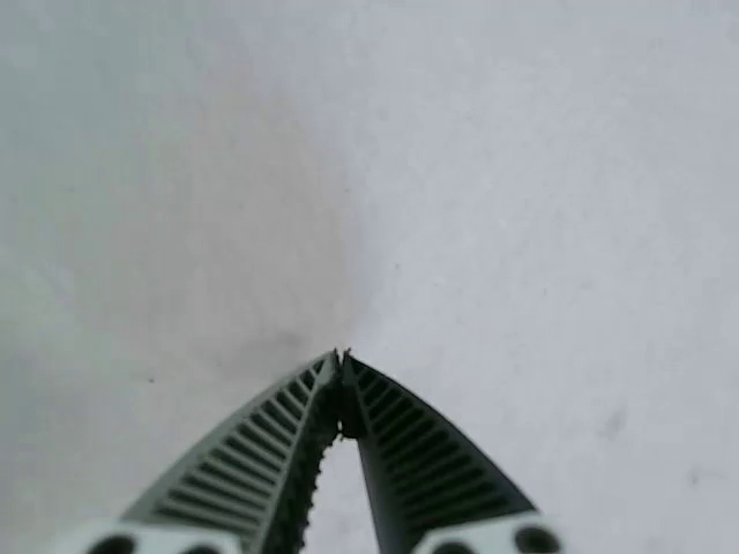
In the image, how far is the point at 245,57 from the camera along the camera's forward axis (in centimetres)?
11.9

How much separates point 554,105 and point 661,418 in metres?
0.09

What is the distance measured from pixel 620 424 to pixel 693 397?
0.02 meters

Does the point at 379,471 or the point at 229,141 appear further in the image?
the point at 229,141

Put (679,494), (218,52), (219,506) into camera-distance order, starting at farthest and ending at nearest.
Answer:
(679,494), (218,52), (219,506)

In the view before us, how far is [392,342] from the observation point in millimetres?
132

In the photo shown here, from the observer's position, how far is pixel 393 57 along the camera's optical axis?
0.399ft

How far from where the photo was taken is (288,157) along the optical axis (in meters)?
0.12

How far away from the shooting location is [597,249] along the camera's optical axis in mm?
133

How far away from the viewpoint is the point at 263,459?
0.09 meters

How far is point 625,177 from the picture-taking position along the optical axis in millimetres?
131

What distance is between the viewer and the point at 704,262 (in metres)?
0.14

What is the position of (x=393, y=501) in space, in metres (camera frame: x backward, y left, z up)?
(-0.087, -0.006, -0.038)

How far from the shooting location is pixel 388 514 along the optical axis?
0.09 meters

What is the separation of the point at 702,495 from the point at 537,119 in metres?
0.11

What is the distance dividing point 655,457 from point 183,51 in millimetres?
157

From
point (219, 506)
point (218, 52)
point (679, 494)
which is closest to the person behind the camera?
point (219, 506)

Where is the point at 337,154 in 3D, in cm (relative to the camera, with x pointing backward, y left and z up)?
(-12.4, 0.5, 2.7)

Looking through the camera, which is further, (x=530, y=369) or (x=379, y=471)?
(x=530, y=369)

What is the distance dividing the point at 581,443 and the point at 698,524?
44mm

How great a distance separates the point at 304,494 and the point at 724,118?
0.13 m

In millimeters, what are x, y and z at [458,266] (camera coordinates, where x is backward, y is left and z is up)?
(-130, -25, 1)

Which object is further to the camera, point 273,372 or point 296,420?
point 273,372
